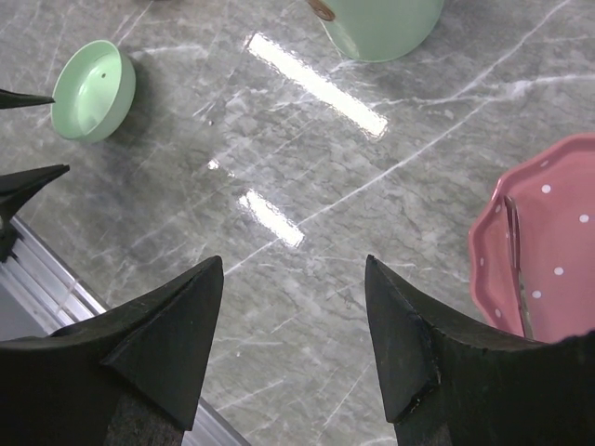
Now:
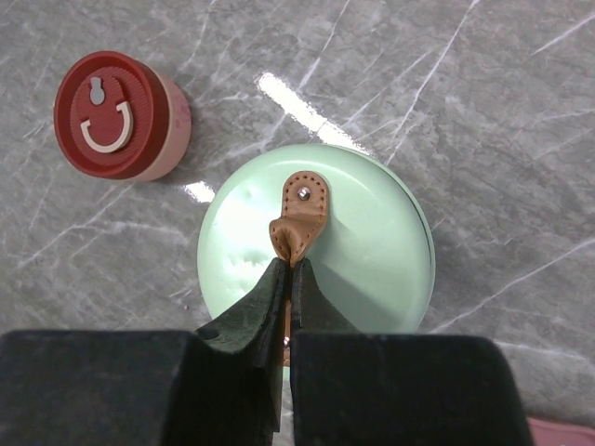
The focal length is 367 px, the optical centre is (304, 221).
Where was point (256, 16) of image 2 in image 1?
out of view
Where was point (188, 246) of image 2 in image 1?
[208, 58]
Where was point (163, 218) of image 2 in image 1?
[180, 36]
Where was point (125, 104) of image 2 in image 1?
out of view
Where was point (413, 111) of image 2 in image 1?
out of view
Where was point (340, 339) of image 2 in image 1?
on the gripper
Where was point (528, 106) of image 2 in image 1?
out of view
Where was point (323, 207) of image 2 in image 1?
out of view
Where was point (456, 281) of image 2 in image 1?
[492, 23]
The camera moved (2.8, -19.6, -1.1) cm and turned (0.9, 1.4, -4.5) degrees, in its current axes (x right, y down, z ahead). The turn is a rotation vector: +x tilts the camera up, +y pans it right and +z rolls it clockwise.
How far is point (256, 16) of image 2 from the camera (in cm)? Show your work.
Same point in image 1: out of view, so can't triangulate
Depth by eye ≈ 35.5 cm
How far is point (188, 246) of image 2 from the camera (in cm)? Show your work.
Same point in image 1: (208, 58)
Lens distortion: small
With the camera's turn undone = (208, 58) rotated by (-0.9, -1.4, 4.5) degrees = (212, 57)
Parallax in y = 57 - 246 = -189 px
Pixels from centre = 57 - 221 = -164 px
Depth = (focal length × move down - pixels from centre × move ahead) / parallax = (367 × (-19.6) - (-164) × (-1.1)) / (-189) = (-7193.2 - 180.4) / (-189) = -7373.6 / (-189) = 39.0 cm
